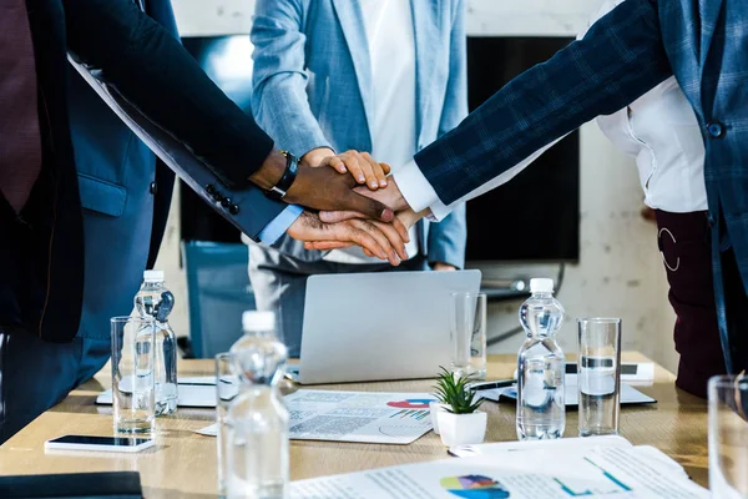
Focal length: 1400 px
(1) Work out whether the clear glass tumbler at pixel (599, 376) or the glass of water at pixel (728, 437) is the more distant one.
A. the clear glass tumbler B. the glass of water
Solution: A
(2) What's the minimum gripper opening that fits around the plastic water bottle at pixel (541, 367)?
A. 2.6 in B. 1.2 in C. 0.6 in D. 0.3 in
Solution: A
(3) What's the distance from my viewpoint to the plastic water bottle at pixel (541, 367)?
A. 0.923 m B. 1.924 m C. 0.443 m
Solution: B
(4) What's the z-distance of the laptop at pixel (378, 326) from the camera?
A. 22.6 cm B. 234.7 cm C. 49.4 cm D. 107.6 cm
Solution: B
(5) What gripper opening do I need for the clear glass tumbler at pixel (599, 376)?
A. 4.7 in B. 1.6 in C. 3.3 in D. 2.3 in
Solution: D
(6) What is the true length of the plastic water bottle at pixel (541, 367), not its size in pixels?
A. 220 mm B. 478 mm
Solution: A
